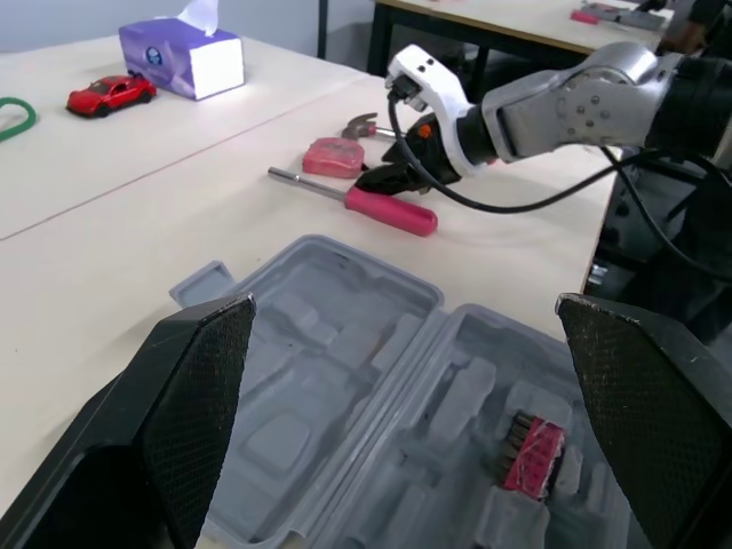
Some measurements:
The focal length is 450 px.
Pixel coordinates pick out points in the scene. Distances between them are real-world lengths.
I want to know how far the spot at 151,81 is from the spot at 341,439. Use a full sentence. From the spot at 151,81 to the spot at 341,439 it is 54.4 centimeters.
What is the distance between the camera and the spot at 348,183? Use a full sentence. The scene depth at the spot at 348,183 is 45.4 centimeters.
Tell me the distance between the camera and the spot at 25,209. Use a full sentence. Relative to the camera, the spot at 25,209 sits at a depth of 36.1 centimeters.
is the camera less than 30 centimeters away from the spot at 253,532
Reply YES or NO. YES
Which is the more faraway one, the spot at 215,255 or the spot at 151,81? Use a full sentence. When the spot at 215,255 and the spot at 151,81 are compared by camera distance, the farther is the spot at 151,81.
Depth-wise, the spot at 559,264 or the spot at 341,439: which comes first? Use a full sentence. Looking at the spot at 559,264 and the spot at 341,439, the camera sits closer to the spot at 341,439.
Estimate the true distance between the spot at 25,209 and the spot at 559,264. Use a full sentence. The distance from the spot at 25,209 to the spot at 559,264 is 44.6 centimeters.
